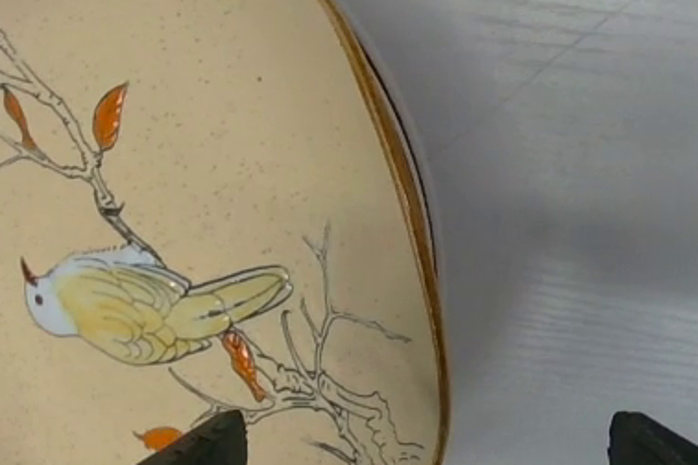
> Would the painted bird survive a crop that discards the left half of the image?
no
> Is it true that the painted bird is anywhere but the left half of the image?
no
